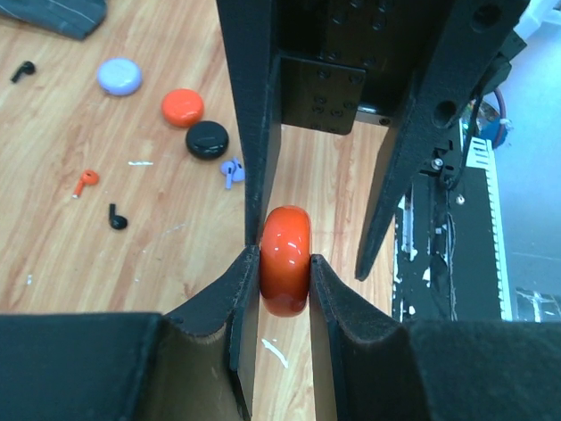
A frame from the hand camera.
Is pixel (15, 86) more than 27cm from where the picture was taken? Yes
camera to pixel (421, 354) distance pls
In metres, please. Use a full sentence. Pixel (421, 354) lies at roughly 0.032m from the camera.
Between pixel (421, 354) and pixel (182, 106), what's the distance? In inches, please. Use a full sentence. Taking depth into account, pixel (421, 354) and pixel (182, 106) are 16.5in apart.
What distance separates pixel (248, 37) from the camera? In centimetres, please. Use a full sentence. The camera is separated from pixel (248, 37) by 12.4cm.
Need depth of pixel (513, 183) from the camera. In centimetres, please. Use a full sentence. The estimated depth of pixel (513, 183) from the camera is 43.0cm.
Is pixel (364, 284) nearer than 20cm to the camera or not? No
